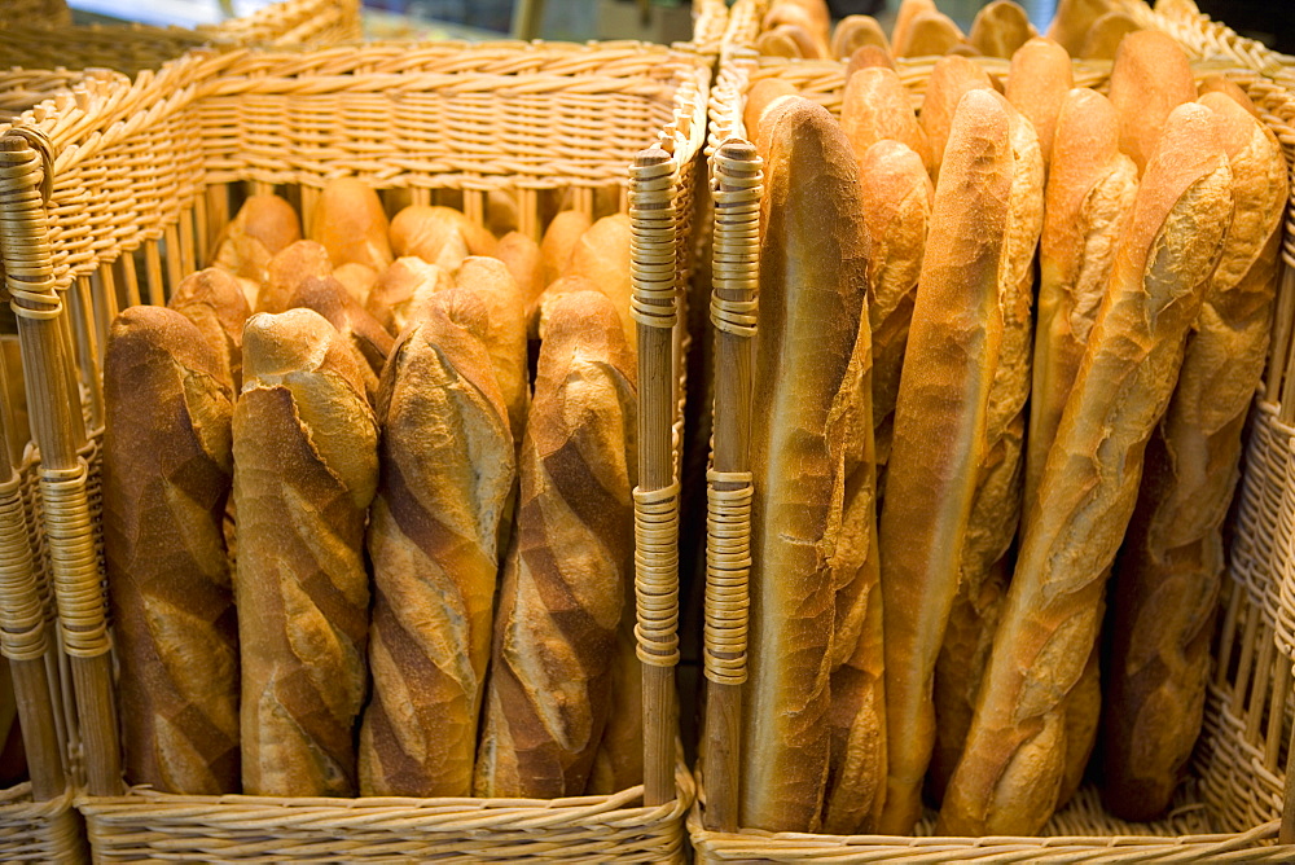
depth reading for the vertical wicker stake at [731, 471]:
1032 mm
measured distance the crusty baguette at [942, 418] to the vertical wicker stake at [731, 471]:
141 mm
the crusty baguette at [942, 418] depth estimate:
1070 mm
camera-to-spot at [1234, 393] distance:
1130 mm
